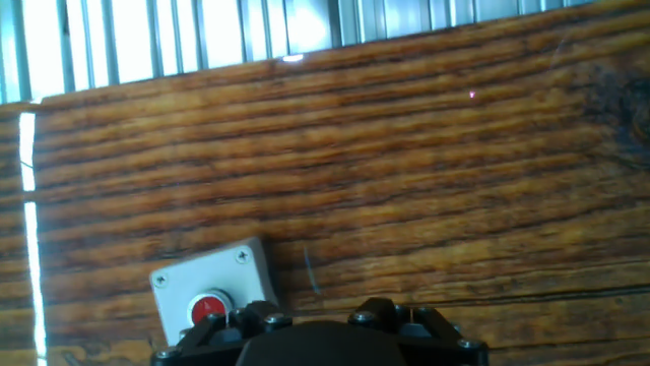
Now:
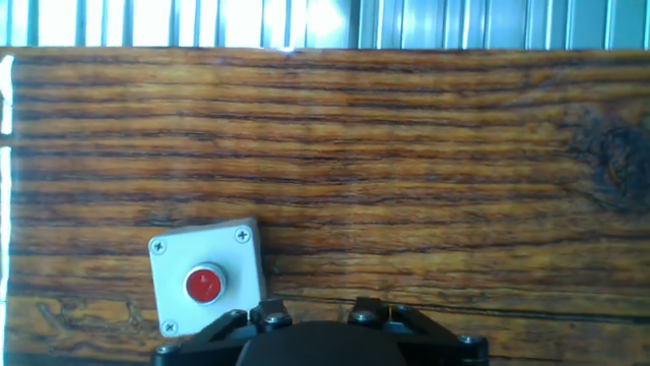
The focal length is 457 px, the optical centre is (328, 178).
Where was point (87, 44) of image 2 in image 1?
[77, 89]
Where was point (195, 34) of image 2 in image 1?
[178, 61]
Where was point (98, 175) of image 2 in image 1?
[103, 216]
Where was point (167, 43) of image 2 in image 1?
[152, 75]
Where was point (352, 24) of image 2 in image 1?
[333, 25]
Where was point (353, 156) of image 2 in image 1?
[354, 156]
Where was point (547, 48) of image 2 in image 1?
[543, 9]
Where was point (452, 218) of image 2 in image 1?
[468, 205]
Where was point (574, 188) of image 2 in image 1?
[597, 153]
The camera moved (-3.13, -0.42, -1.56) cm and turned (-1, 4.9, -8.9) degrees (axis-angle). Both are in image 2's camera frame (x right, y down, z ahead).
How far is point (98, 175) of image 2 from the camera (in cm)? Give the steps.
Match in image 1: (103, 216)
Lens distortion: small
Corrected for the turn = (103, 216) rotated by (1, -4.9, 8.9) degrees = (50, 170)
Disparity in x = 50 - 98 = -48 px
Pixels from centre = 50 - 328 = -278 px
Depth = (focal length · move right - pixels from centre · move ahead) / disparity = (457 · (-3.13) - (-278) · (-1.56)) / (-48) = (-1430.41 - 433.68) / (-48) = -1864.09 / (-48) = 38.8 cm
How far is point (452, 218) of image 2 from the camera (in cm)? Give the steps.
Match in image 1: (468, 205)
Lens distortion: small
Corrected for the turn = (468, 205) rotated by (1, -4.9, 8.9) degrees = (421, 214)
Disparity in x = 421 - 452 = -31 px
Pixels from centre = 421 - 328 = 93 px
Depth = (focal length · move right - pixels from centre · move ahead) / disparity = (457 · (-3.13) - 93 · (-1.56)) / (-31) = (-1430.41 - (-145.08)) / (-31) = -1285.33 / (-31) = 41.5 cm
